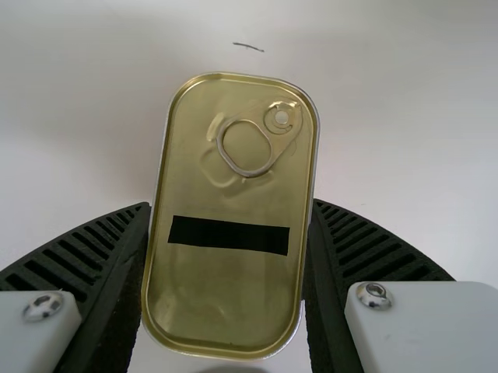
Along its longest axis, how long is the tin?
Approximately 10.5 centimeters
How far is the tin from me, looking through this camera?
Approximately 11.0 centimeters
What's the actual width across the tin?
Approximately 5.8 centimeters
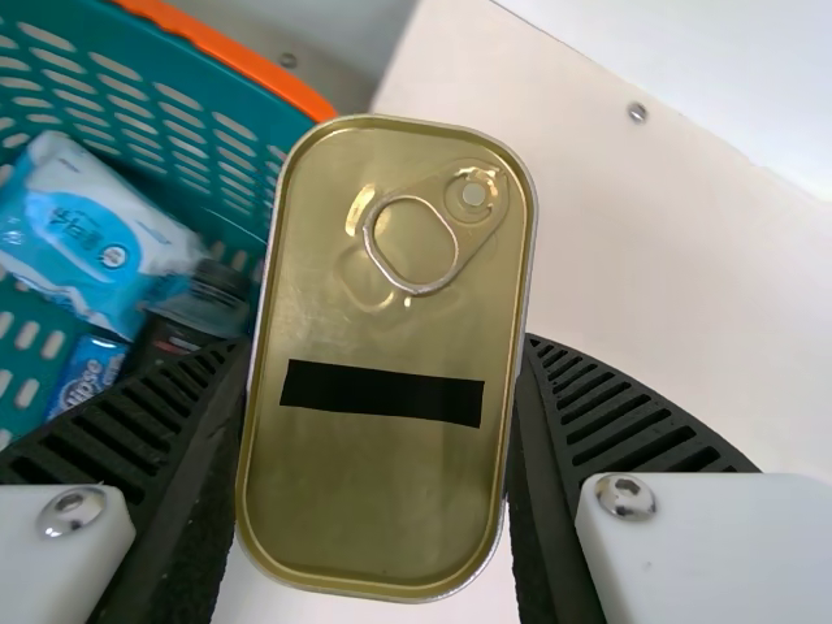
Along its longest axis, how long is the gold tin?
Approximately 10.6 centimeters
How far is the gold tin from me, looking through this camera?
Approximately 10.9 centimeters
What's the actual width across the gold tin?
Approximately 5.8 centimeters
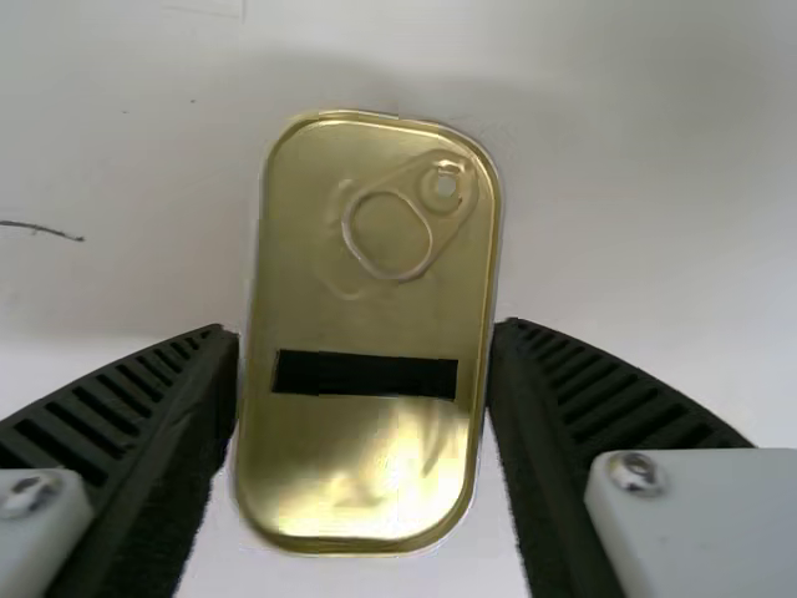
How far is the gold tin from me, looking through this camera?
Approximately 11.3 centimeters
